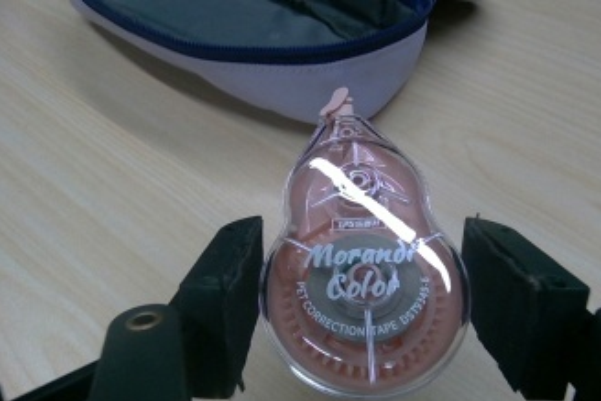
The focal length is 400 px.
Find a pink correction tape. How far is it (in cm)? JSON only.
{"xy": [363, 299], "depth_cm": 7.8}
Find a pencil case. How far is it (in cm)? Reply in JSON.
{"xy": [277, 50], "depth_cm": 17.1}
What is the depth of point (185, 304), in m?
0.069
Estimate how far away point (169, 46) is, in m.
0.183
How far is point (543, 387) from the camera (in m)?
0.072
